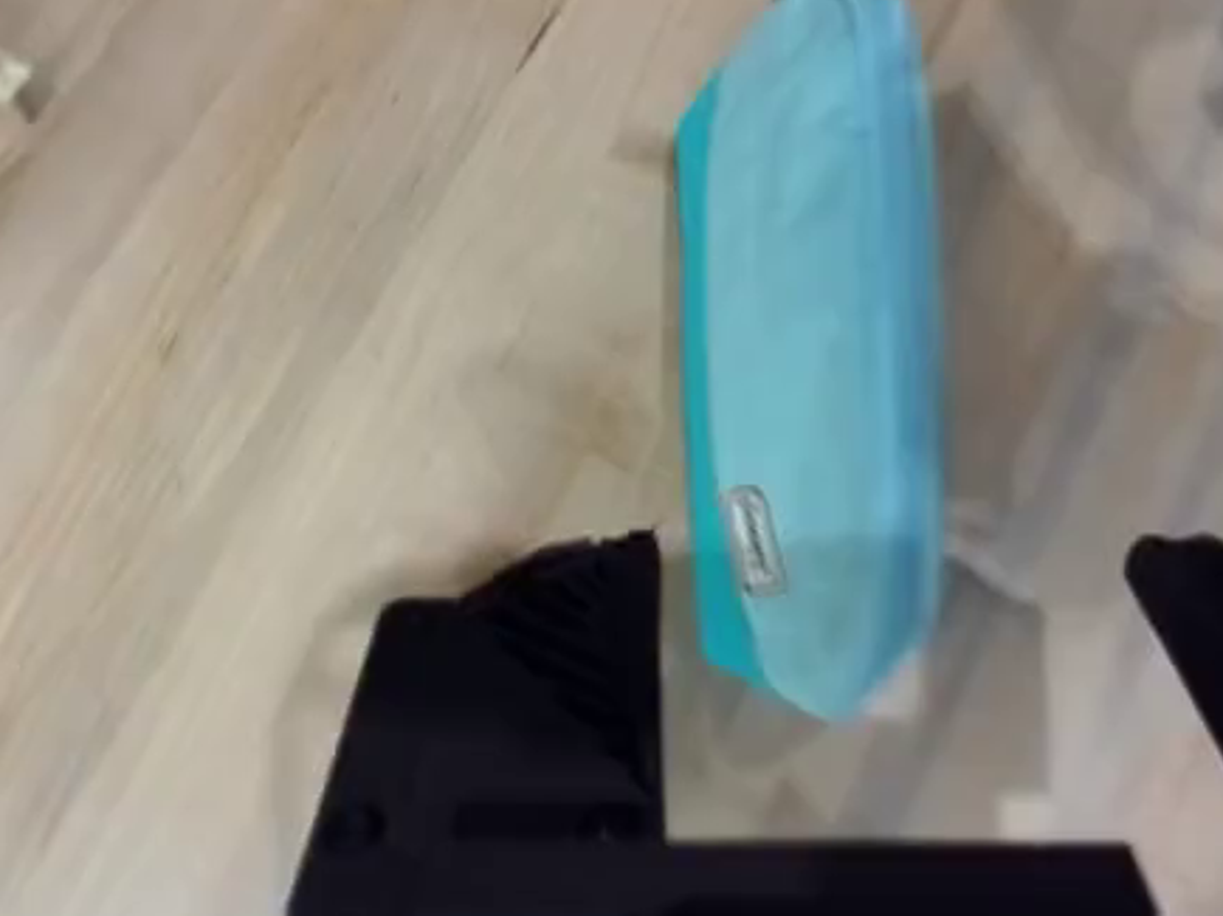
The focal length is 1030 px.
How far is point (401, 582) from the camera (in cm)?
35.2
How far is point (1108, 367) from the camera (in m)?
0.375
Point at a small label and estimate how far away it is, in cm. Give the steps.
Location: (756, 542)
Endpoints: (741, 486), (764, 597)
Apparent size = √((764 - 741)² + (597 - 486)²) = 113 px
Actual size ≈ 3.5 cm
Depth = focal length × actual size / apparent size = 1030 × 3.5 / 113 = 31.9 cm
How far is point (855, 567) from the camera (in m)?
0.282
